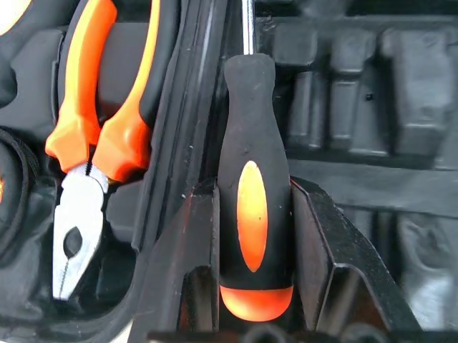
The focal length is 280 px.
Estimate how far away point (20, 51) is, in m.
0.130
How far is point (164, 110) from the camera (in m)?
0.107
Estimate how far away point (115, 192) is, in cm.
10.8
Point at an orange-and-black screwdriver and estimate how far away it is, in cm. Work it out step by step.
Pixel: (254, 207)
Edge pixels: (220, 161), (286, 159)
Apparent span = √((286 - 220)² + (161 - 159)²) = 66 px
Physical span ≈ 1.9 cm
Distance = focal length × physical span / apparent span = 280 × 1.9 / 66 = 8.1 cm
